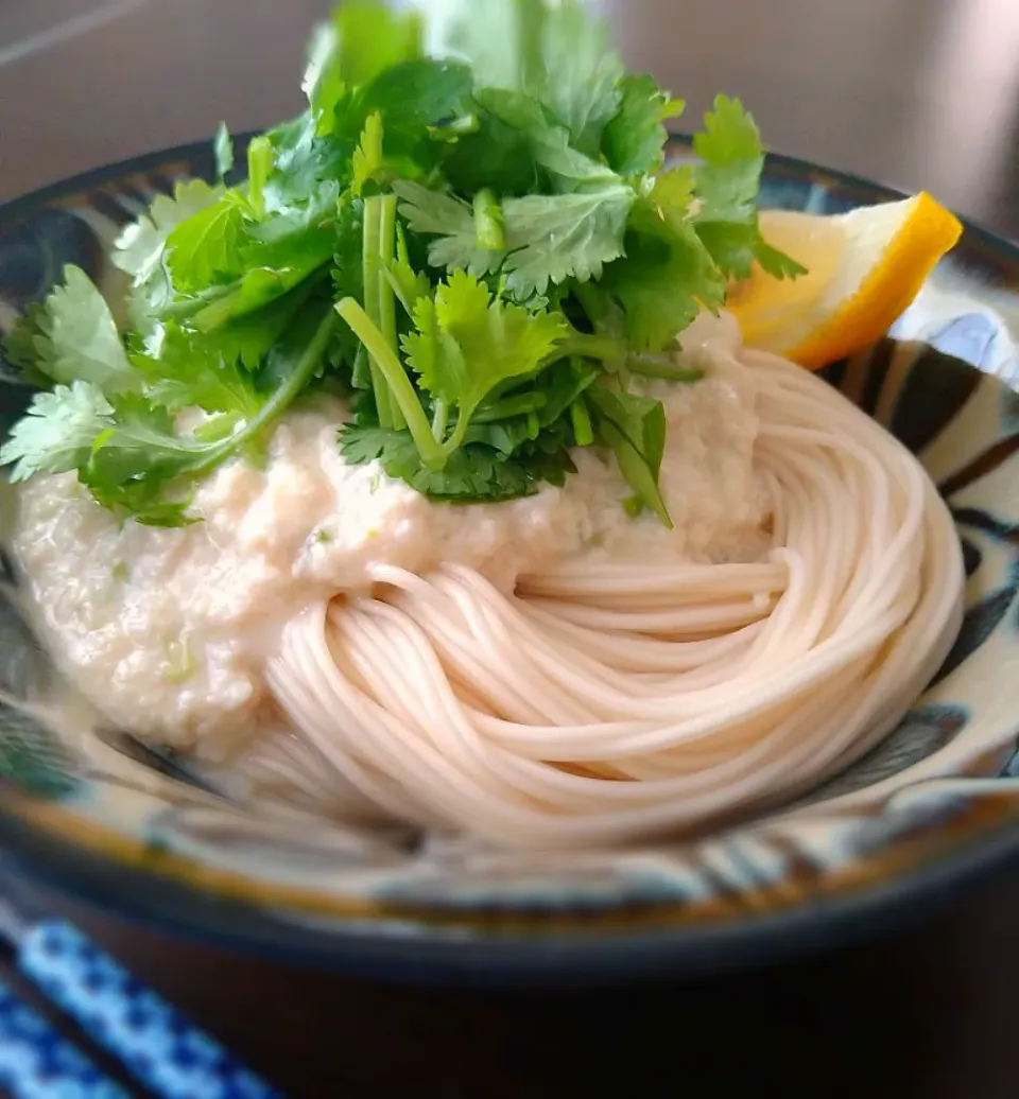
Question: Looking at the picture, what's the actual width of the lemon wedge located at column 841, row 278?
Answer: 0.028 m

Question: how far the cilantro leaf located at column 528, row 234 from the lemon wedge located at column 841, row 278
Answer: 0.082 m

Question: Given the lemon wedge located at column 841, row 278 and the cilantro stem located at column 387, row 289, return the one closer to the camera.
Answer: the cilantro stem

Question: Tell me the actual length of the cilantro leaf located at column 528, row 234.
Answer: 0.034 m

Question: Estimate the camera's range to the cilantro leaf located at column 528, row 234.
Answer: 0.278 m

